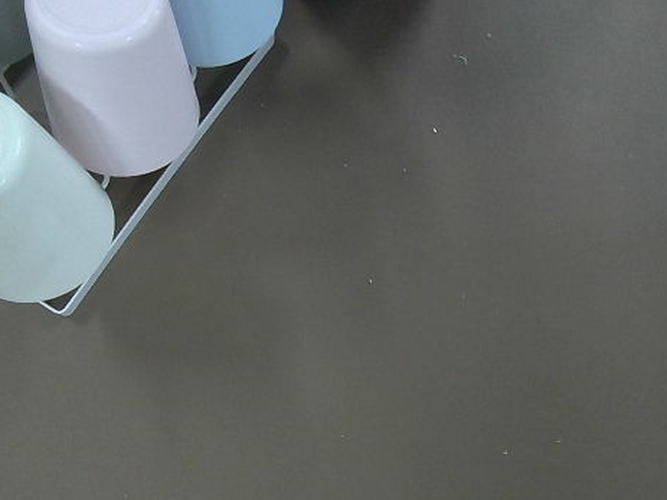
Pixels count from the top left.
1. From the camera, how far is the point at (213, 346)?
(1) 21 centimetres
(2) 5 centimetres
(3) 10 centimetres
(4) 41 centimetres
4
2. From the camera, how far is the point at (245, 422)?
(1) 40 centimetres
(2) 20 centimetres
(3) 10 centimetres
1
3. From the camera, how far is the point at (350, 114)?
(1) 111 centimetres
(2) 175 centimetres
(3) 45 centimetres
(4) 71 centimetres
3
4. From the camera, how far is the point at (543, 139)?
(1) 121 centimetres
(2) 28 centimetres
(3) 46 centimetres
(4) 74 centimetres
3
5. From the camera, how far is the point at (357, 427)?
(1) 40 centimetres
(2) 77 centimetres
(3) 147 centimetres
1
